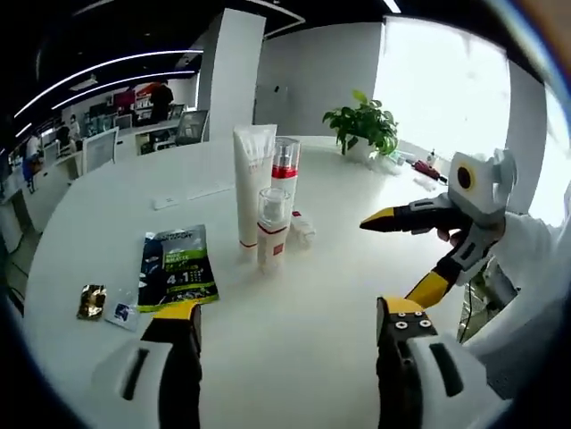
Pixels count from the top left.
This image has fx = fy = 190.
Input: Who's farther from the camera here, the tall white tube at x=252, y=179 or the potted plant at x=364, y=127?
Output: potted plant
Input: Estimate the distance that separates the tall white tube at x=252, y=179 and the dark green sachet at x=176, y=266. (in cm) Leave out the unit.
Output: 17.3
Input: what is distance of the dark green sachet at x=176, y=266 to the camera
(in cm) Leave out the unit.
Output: 23.3
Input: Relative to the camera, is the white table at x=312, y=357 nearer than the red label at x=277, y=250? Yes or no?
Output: yes
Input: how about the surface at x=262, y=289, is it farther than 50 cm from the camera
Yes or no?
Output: no
